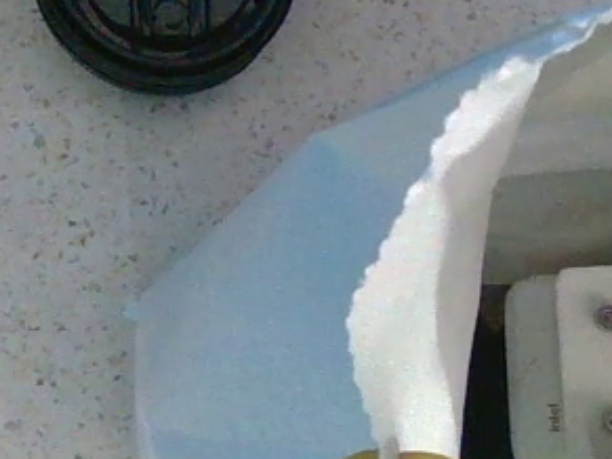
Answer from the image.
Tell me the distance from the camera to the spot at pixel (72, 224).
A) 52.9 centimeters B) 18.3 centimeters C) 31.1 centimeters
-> C
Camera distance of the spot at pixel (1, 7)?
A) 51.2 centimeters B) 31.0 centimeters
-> B
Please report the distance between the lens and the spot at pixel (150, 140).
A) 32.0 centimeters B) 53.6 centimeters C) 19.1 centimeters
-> A
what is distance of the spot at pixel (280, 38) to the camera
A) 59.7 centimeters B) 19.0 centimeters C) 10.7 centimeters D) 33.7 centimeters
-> D
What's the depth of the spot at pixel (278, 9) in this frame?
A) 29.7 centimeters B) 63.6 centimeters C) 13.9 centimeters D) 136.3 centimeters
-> A
